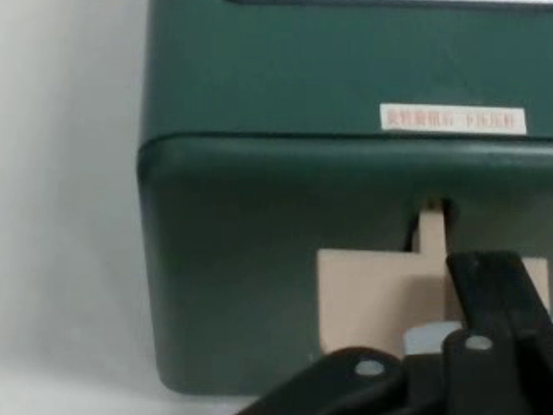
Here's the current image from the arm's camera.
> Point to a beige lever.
(363, 294)
